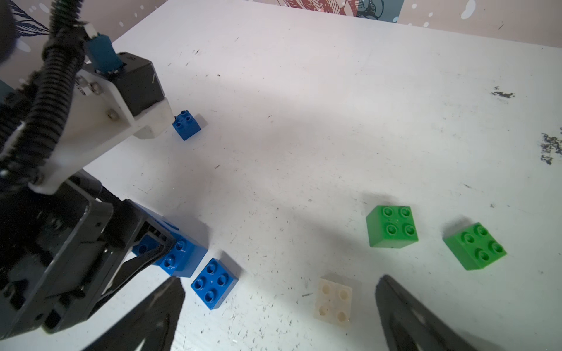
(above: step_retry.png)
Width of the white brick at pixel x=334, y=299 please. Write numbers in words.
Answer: three centimetres
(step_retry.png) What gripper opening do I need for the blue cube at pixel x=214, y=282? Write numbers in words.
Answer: three centimetres
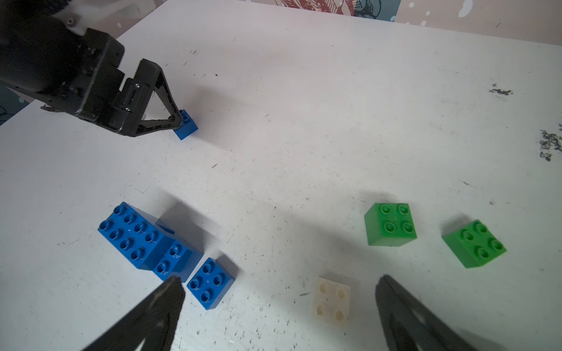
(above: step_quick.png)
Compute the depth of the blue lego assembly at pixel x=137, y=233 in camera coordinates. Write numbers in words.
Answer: eighteen centimetres
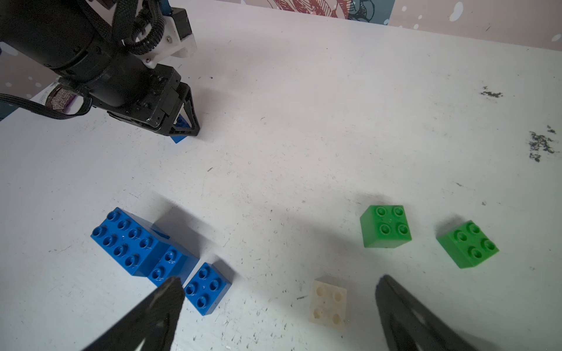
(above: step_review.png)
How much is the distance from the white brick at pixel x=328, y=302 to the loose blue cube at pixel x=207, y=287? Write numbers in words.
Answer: eleven centimetres
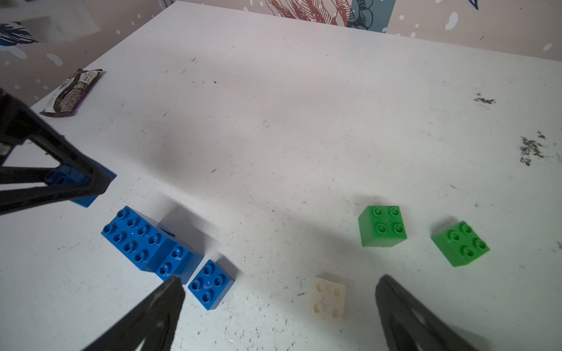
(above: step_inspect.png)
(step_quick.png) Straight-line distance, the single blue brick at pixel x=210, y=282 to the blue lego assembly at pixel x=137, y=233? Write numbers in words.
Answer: eight centimetres
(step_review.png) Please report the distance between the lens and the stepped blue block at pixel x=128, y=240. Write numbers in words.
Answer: eighteen centimetres
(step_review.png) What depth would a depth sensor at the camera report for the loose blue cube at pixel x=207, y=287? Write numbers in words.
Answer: nineteen centimetres
